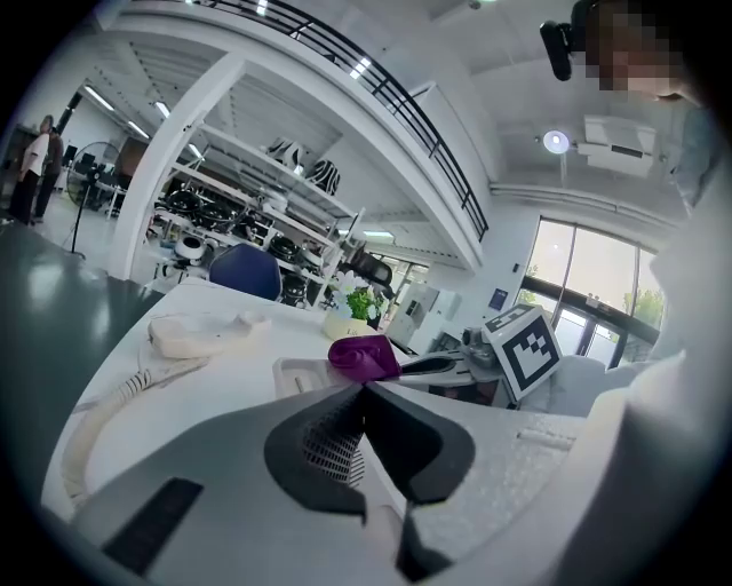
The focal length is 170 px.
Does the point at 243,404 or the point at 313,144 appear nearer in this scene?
the point at 243,404

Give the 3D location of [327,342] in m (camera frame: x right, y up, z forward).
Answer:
(-0.092, -0.120, 0.431)

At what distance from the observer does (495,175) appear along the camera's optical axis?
3.177 metres

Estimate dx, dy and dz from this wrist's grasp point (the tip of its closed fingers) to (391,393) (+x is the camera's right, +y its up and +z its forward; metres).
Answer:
(0.008, -0.001, -0.020)

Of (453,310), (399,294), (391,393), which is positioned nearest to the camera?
(391,393)

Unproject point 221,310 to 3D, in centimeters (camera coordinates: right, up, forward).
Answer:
(-30.3, -3.1, 30.9)

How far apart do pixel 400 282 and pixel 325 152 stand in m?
3.849

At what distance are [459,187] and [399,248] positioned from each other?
2.811 meters

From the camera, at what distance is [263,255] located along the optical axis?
100.0cm

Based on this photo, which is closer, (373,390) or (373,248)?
(373,390)

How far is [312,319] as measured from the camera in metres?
0.535

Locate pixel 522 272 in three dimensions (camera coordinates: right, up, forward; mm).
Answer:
(3338, 486, 2892)

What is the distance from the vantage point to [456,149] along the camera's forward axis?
8.260 feet

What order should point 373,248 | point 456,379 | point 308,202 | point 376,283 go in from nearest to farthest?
1. point 456,379
2. point 376,283
3. point 308,202
4. point 373,248

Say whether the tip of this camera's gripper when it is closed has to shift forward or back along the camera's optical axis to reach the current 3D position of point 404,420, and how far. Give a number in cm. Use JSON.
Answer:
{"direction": "back", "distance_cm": 4.3}

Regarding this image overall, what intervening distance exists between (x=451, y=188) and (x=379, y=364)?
140.11 inches

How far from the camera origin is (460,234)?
9.380 ft

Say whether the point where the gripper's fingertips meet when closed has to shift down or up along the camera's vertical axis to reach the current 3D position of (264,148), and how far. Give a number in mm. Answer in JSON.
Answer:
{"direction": "up", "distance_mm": 1463}

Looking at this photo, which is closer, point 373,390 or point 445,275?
point 373,390

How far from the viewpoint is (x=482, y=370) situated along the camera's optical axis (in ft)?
0.465

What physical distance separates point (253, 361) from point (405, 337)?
4.215 meters

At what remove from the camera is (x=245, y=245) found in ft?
3.025

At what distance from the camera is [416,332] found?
13.078 feet

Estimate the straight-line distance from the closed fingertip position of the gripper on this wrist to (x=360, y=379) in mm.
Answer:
84

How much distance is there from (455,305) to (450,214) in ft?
6.846

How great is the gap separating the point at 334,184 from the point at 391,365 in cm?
204.6

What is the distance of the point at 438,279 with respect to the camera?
431.4cm
